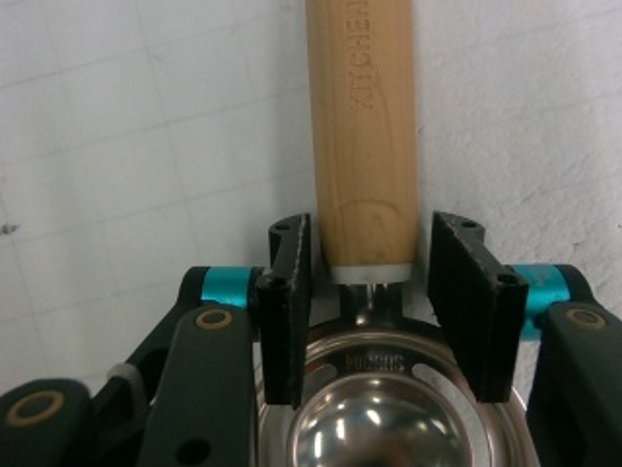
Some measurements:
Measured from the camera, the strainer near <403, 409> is 0.08 meters away.
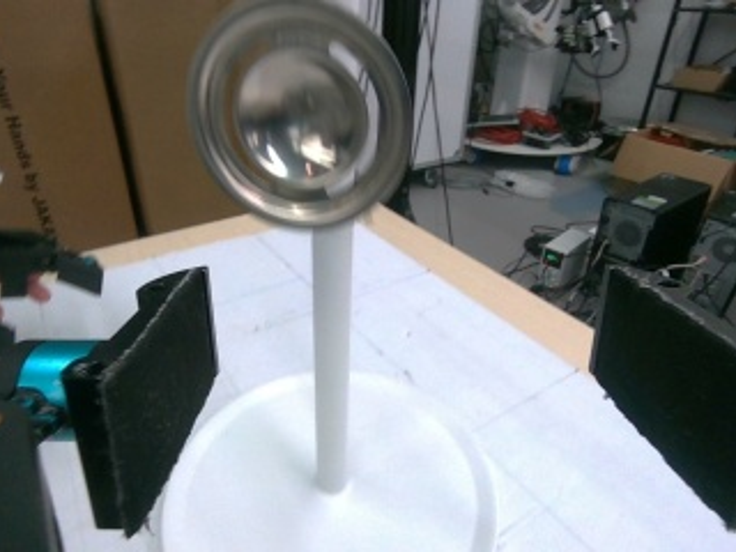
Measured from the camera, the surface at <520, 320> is 0.50 meters away.
